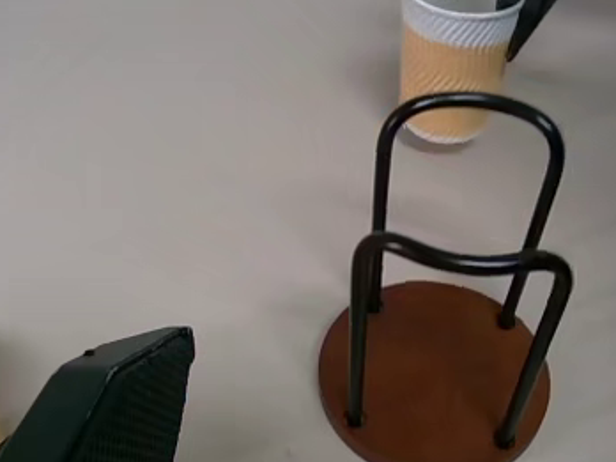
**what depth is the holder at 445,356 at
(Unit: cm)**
31.5 cm

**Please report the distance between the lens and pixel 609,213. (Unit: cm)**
38.8 cm

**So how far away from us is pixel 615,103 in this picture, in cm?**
45.8 cm

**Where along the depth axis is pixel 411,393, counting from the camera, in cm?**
30.2 cm

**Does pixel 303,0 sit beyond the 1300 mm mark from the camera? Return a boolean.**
False

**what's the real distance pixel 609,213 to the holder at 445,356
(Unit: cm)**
14.7 cm

